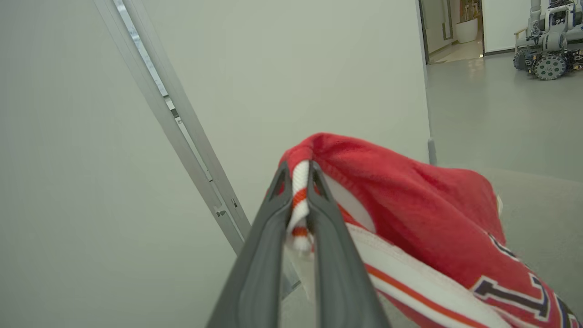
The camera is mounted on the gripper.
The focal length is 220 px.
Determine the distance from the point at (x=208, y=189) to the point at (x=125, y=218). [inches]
7.5 inches.
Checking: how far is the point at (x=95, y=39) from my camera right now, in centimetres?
41.6 centimetres.
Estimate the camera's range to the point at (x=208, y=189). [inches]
22.7 inches.
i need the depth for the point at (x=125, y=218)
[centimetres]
49.4 centimetres.
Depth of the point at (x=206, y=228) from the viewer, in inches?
23.1 inches.
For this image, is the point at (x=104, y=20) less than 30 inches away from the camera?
Yes.
